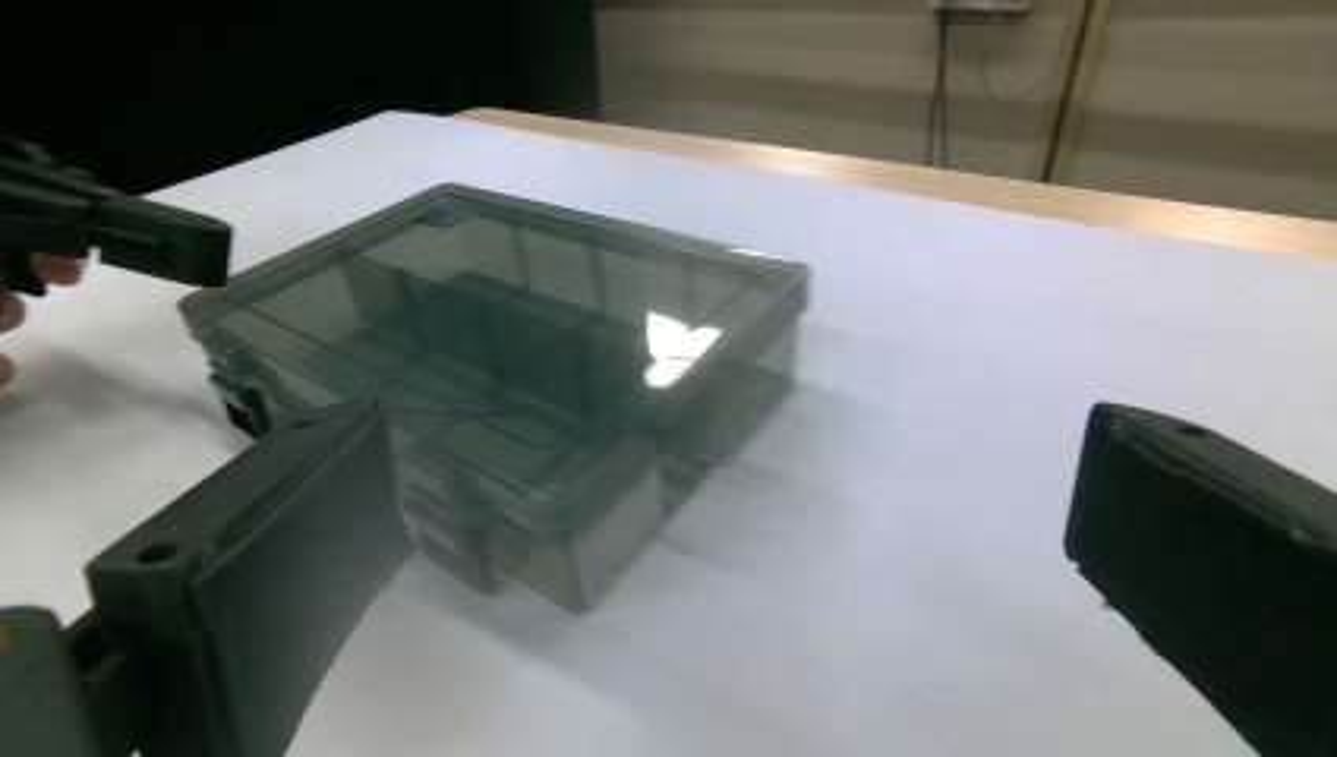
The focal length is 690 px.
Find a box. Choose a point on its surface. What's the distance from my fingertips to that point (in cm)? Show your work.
Where the fingertips would meet: pixel (721, 417), depth ≈ 11.2 cm
Box: pixel (562, 339), depth ≈ 22.8 cm
Ahead = object depth − fingertip depth = 22.8 − 11.2 = 11.6 cm
Right of the fingertips ≈ -4.4 cm
Down from the fingertips ≈ -1.9 cm
Distance = √(ahead² + right² + down²) = √(11.6² + (-4.4)² + (-1.9)²) = 12.6 cm
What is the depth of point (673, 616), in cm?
18.4
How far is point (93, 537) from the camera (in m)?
0.224
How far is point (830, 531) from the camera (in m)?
0.202
